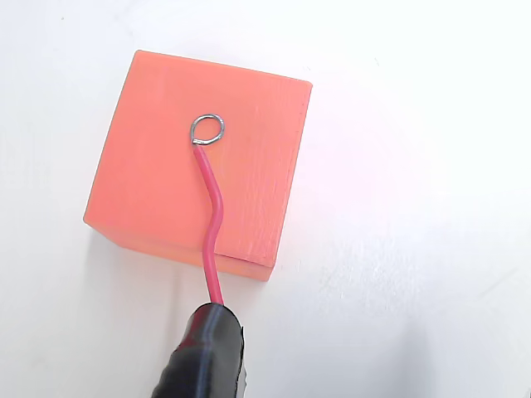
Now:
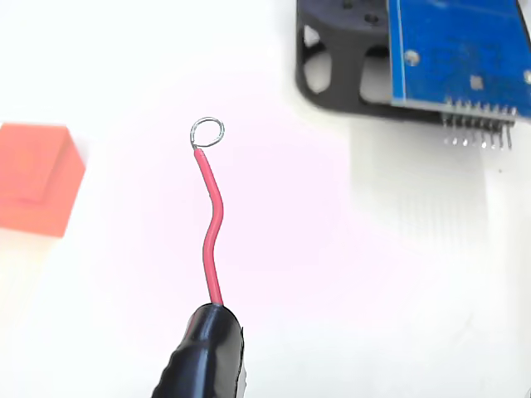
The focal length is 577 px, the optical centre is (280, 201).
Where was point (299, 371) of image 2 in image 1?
out of view
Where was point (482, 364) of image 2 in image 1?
out of view
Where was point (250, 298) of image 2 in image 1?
out of view
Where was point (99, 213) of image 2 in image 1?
[321, 236]
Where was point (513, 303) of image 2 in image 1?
out of view
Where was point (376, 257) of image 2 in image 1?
out of view
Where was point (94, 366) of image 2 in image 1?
out of view
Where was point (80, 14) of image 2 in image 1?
out of view
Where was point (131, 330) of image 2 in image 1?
out of view
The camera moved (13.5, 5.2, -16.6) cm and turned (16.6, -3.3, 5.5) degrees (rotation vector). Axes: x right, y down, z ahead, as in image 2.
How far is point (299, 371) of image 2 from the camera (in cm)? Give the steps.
Match in image 1: out of view, so can't triangulate
Depth by eye ≈ 28.2 cm
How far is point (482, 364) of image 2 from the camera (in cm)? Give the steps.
Match in image 1: out of view, so can't triangulate
Depth by eye ≈ 28.0 cm
